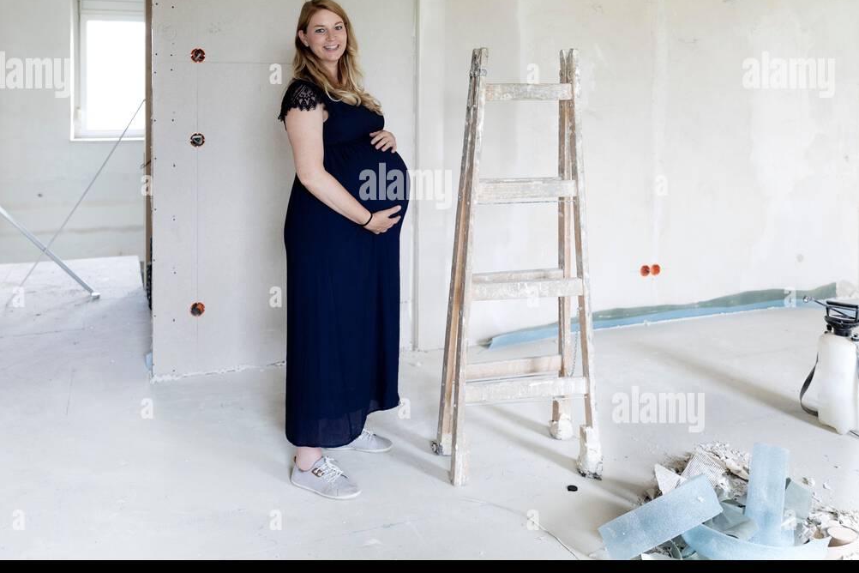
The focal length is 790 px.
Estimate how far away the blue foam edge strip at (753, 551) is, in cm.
191.7
